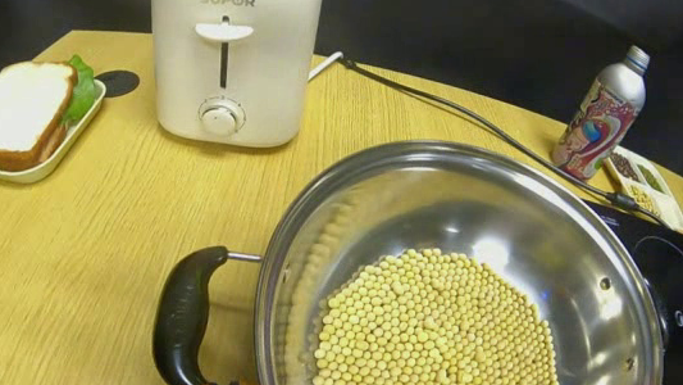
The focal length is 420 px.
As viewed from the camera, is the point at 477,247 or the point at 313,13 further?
the point at 477,247

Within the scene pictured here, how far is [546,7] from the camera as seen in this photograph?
0.520 meters

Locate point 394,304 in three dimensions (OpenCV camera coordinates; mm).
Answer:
(35, 78, 247)

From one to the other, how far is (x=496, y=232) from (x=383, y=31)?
0.401 meters

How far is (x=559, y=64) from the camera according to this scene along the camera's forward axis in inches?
23.00

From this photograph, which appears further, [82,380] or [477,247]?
[477,247]

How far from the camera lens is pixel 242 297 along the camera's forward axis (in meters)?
0.225

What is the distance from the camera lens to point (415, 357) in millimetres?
225

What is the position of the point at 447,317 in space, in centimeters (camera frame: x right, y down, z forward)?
(7.3, 8.9, 25.1)

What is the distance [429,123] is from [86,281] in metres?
0.361

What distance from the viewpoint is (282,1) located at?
0.233 m

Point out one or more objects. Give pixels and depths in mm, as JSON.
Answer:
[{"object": "sandwich", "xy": [13, 114], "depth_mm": 236}]

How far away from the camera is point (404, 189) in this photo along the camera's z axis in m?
0.252

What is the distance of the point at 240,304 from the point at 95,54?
37.4cm

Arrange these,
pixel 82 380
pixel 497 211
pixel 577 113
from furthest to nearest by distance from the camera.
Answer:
pixel 577 113 > pixel 497 211 > pixel 82 380

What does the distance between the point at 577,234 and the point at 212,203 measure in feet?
0.864

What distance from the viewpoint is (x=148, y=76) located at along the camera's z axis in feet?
1.202

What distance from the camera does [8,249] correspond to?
7.71 inches
